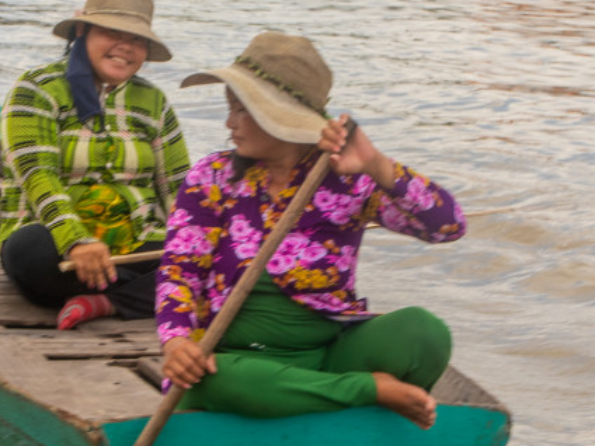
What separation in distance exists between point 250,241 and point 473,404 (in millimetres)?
705

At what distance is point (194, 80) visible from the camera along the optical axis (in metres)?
3.53

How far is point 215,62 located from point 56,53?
168 cm

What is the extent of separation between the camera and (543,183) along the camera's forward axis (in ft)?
27.8

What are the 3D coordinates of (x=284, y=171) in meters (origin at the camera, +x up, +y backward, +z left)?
(0.13, -3.36, 0.03)

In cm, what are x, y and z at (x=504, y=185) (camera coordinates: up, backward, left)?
(23, -839, -126)

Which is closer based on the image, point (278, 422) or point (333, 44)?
point (278, 422)

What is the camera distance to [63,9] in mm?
16535

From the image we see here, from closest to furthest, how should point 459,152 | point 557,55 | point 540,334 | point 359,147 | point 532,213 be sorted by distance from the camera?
point 359,147 < point 540,334 < point 532,213 < point 459,152 < point 557,55

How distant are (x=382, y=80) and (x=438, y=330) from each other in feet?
29.4

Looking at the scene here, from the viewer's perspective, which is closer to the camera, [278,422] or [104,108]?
[278,422]

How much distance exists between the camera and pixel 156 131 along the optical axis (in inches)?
175

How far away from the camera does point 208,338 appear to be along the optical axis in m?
3.25

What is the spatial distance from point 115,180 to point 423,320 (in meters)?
1.45

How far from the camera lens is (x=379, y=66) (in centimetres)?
1298

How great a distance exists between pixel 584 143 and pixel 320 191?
6598 mm

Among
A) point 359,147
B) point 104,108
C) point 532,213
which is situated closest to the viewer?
point 359,147

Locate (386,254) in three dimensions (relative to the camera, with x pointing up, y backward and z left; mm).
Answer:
(-164, -7083, -460)

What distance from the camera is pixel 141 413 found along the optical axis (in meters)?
3.44

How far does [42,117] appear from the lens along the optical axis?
4310 mm

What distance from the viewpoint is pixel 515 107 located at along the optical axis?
1096cm

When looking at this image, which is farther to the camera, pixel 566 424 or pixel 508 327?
pixel 508 327

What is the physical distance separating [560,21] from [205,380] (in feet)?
47.9
